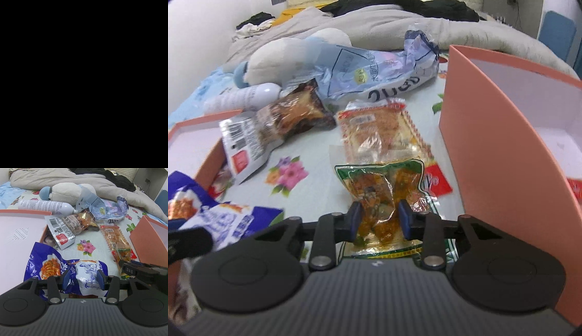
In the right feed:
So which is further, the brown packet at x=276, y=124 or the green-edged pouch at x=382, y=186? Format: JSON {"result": "brown packet"}
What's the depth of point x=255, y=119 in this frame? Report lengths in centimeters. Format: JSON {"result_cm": 23.7}
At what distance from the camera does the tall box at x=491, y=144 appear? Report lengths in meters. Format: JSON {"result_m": 0.122}
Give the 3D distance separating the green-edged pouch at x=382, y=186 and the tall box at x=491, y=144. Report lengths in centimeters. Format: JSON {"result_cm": 9.0}
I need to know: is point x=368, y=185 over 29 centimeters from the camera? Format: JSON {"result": false}
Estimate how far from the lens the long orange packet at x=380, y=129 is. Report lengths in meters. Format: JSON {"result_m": 0.252}
